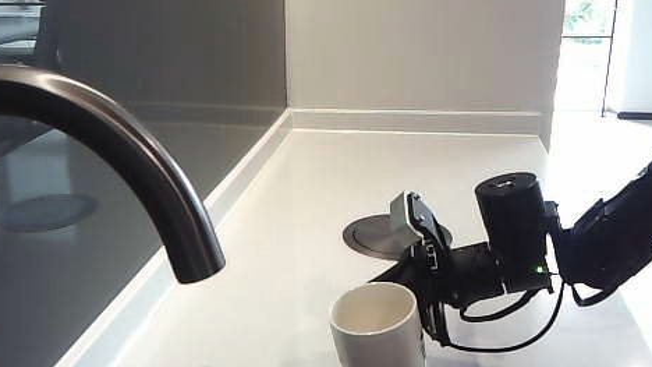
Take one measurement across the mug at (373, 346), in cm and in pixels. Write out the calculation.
True span ≈ 8.7 cm
Edge pixels: (337, 353), (422, 338)
Span in pixels = √((422 - 337)² + (353 - 338)²) = 86 px
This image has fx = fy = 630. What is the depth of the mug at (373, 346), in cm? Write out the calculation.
Depth = focal length · true span / span in pixels = 630 · 8.7 / 86 = 63.7 cm
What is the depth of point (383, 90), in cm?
157.3
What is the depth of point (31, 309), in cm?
62.0
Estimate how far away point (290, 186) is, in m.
1.276
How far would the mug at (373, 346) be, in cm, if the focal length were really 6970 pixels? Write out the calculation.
Depth = focal length · true span / span in pixels = 6970 · 8.7 / 86 = 705.1 cm
